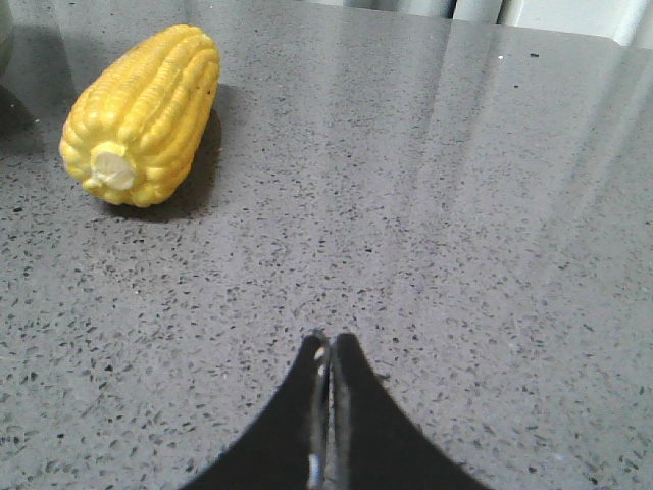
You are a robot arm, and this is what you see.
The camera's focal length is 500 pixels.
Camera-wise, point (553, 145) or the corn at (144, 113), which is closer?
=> The corn at (144, 113)
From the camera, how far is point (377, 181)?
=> Roughly 10.4 inches
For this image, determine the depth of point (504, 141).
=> Roughly 12.6 inches
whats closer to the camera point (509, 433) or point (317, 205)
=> Point (509, 433)
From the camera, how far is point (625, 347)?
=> Roughly 7.4 inches
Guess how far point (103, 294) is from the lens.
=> Roughly 7.1 inches
